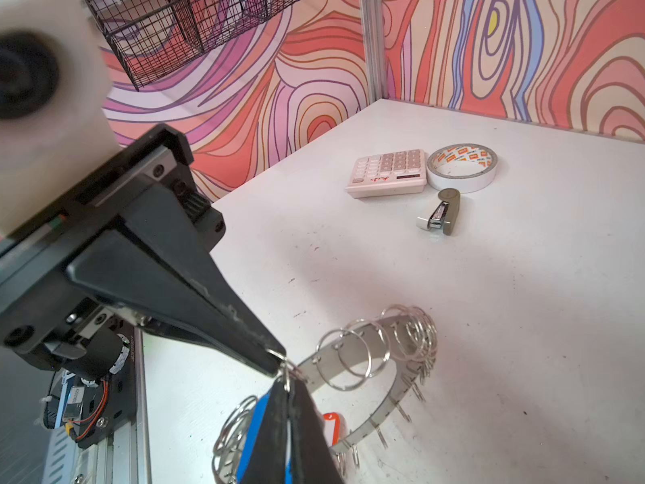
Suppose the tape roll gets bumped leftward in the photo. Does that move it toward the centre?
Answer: Yes.
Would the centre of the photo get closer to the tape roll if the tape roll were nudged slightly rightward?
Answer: No.
